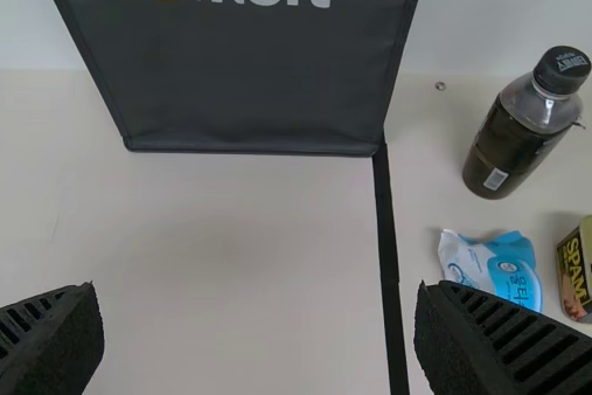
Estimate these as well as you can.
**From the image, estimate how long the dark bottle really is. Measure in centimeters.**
about 16.8cm

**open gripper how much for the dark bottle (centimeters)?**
about 6.9cm

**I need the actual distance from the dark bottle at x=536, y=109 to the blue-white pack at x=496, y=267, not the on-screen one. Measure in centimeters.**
about 14.3cm

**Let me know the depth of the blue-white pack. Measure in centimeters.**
about 41.3cm

